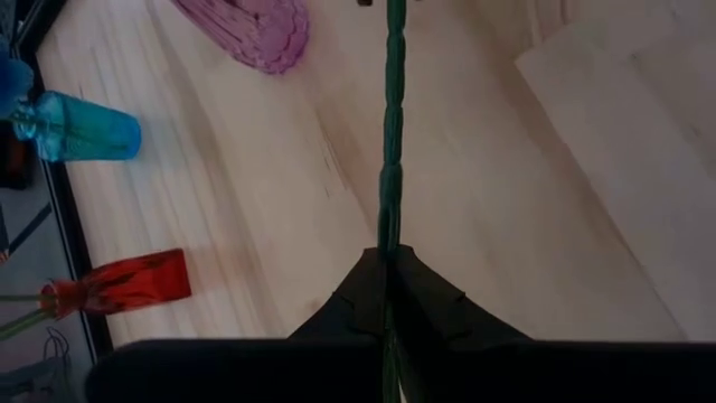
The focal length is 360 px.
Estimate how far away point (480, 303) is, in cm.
23.4
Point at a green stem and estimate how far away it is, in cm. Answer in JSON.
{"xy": [38, 315], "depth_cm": 29.4}
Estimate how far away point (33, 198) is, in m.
0.508
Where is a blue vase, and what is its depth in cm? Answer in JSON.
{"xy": [78, 130], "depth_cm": 36.5}
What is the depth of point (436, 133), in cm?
24.8
